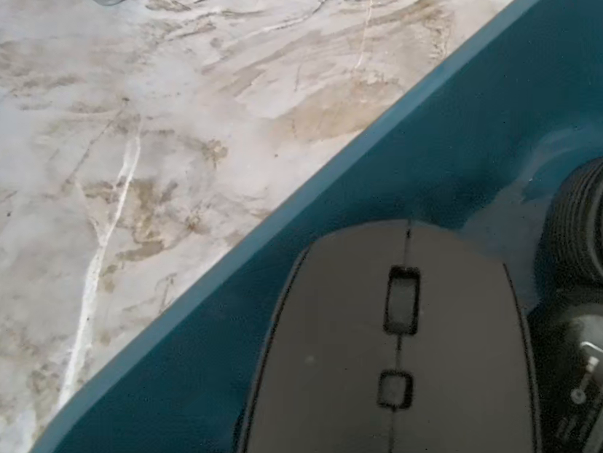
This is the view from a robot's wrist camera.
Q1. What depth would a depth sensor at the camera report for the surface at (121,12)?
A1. 293 mm

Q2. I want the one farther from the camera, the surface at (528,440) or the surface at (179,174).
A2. The surface at (179,174)

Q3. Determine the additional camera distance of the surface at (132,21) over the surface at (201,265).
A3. 77 mm

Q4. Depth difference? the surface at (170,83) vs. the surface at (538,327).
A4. 136 mm

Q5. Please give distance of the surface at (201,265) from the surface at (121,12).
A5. 156 mm

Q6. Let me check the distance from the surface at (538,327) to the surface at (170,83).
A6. 206 mm

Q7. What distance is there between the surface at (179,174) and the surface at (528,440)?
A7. 186 mm

